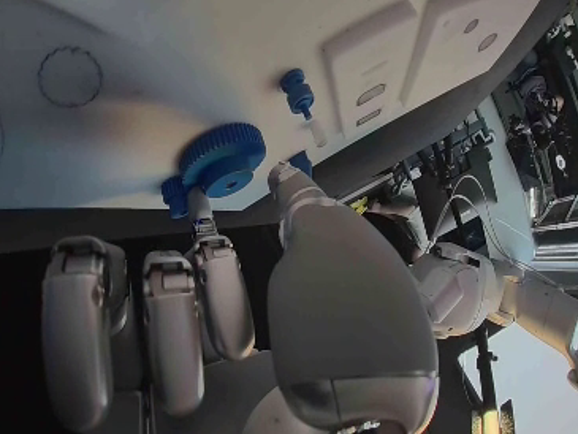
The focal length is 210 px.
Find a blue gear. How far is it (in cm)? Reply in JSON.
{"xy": [224, 159], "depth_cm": 12.7}
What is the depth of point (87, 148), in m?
0.08
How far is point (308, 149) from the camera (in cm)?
20.3
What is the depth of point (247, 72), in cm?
8.8
